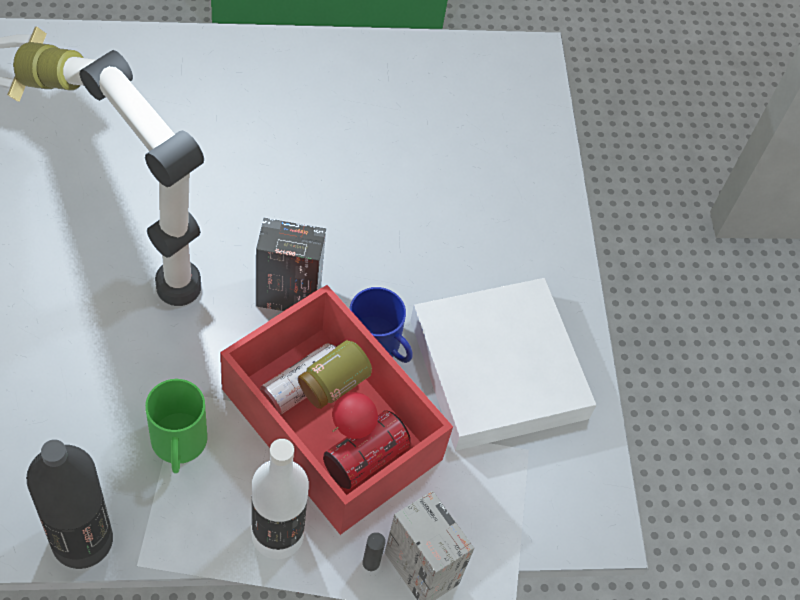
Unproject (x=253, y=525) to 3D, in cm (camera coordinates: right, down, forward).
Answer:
(-20.6, 31.8, 179.2)

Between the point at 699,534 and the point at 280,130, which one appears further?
the point at 699,534

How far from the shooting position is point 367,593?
6.014 ft

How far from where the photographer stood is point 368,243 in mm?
2144

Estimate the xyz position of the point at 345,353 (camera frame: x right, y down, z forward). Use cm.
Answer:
(-8.0, 7.8, 186.4)

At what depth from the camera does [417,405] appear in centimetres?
189.2

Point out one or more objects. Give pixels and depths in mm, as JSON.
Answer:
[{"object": "jar", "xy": [335, 374], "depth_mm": 1850}, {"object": "bottle", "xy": [70, 504], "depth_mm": 1614}]

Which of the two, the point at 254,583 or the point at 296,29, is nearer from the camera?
the point at 254,583

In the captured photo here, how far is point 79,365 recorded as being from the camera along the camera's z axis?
1974mm

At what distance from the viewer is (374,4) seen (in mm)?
3456

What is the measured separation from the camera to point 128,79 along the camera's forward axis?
1956 mm

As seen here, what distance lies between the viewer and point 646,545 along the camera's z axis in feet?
9.392

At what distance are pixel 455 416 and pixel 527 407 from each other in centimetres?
11.4

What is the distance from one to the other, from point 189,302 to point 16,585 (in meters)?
0.511

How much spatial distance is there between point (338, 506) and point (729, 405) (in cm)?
154.4

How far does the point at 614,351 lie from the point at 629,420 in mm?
187

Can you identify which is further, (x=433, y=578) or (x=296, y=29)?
(x=296, y=29)

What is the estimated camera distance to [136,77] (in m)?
2.278
